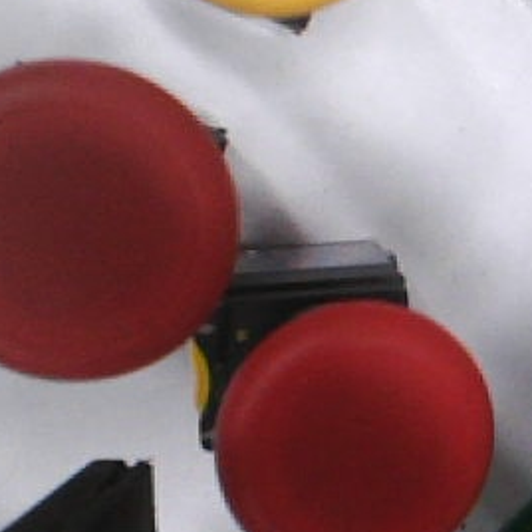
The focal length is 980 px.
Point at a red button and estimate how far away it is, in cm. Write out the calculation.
Pixel: (70, 221)
Edge pixels: (70, 62), (70, 378)
Apparent size = 378 - 62 = 316 px
Physical size ≈ 3.8 cm
Depth = focal length · physical size / apparent size = 980 · 3.8 / 316 = 11.8 cm
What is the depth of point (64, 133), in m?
0.114
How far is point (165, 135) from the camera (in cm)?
11.7
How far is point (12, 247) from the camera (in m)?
0.115
